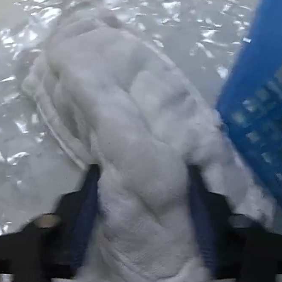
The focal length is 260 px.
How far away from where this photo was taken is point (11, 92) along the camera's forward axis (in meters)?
0.134

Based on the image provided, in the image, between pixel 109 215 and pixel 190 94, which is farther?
pixel 190 94

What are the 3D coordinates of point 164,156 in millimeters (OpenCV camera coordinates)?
(10, 7, 113)

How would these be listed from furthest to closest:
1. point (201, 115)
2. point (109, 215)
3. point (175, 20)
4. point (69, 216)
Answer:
point (175, 20) → point (201, 115) → point (109, 215) → point (69, 216)

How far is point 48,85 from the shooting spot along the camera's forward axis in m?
0.128

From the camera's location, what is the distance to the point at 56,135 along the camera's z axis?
128 millimetres

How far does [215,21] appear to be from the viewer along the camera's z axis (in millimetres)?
153

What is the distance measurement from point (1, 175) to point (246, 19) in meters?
0.181

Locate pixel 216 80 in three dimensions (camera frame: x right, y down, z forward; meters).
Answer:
(0.044, -0.034, 0.142)

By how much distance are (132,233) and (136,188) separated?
0.020 meters

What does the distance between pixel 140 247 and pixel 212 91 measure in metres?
0.090

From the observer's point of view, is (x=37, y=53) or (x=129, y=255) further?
(x=37, y=53)

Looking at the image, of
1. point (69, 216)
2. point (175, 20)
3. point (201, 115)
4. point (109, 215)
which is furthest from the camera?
point (175, 20)

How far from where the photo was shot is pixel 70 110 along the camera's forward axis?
0.402 feet

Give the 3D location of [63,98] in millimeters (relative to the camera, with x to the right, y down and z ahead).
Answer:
(-38, -20, 124)

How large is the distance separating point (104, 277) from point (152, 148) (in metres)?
0.067

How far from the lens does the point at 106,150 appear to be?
113mm

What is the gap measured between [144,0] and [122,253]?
0.495ft

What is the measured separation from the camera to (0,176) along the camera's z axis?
0.121 m

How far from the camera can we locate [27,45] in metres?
0.142

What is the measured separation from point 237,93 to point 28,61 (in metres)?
0.117

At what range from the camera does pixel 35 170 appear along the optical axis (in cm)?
12.4
